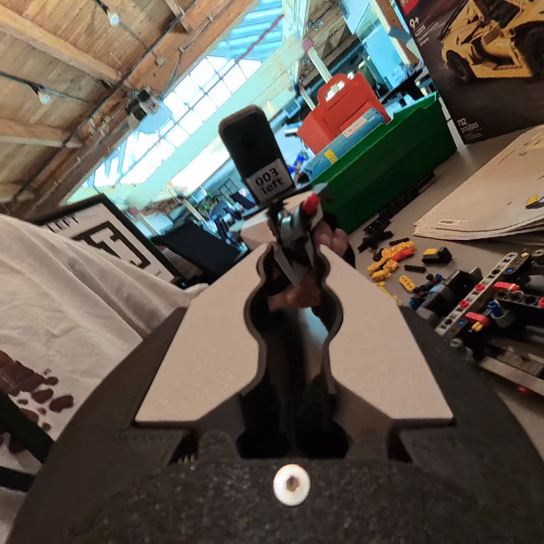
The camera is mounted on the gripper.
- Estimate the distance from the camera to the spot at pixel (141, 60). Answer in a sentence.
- Judging by eye, the spot at pixel (141, 60) is 4.37 m from the camera.
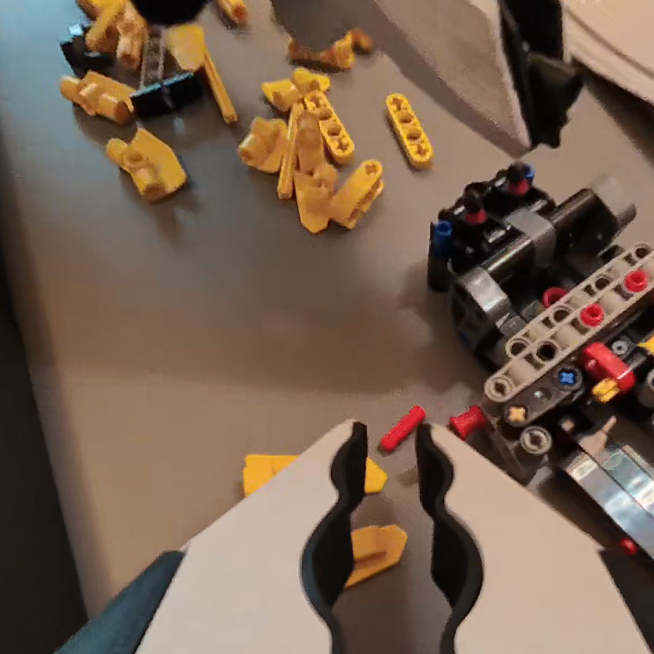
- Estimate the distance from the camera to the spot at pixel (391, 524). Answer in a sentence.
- Judging by eye, the spot at pixel (391, 524) is 0.16 m from the camera.
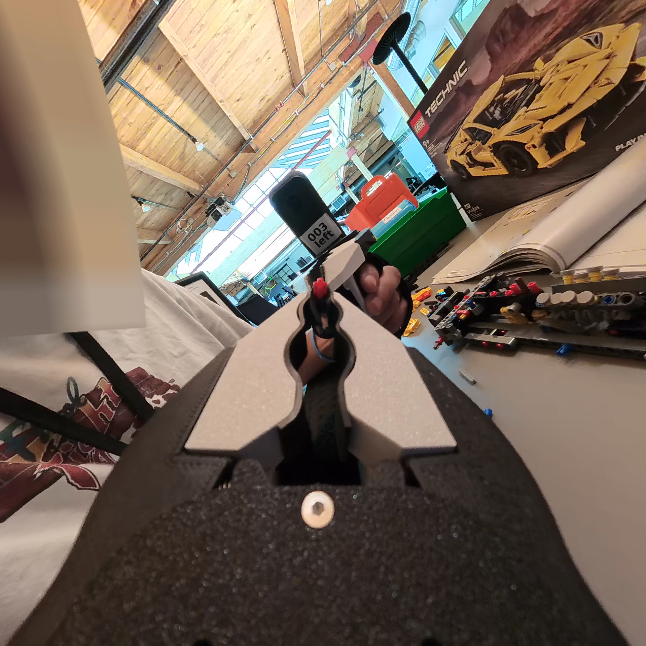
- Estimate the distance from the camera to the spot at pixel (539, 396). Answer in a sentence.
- Judging by eye, the spot at pixel (539, 396) is 0.18 m from the camera.
